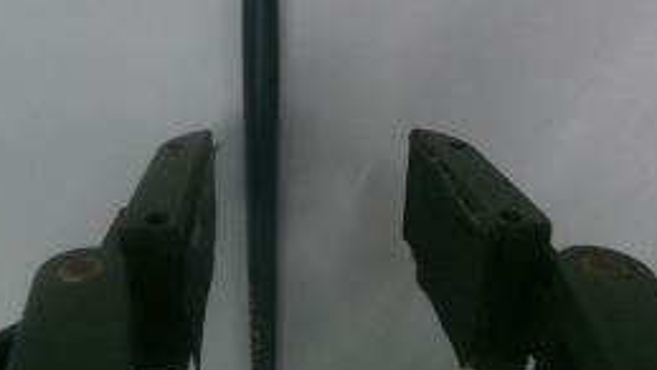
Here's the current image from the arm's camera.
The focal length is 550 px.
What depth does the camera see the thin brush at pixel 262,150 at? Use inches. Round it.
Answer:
5 inches
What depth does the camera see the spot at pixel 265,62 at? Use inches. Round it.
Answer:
5 inches
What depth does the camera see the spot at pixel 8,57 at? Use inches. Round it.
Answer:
4 inches
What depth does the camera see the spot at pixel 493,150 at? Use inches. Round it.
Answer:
5 inches
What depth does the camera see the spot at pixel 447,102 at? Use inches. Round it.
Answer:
5 inches
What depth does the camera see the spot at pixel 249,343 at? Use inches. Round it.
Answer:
5 inches
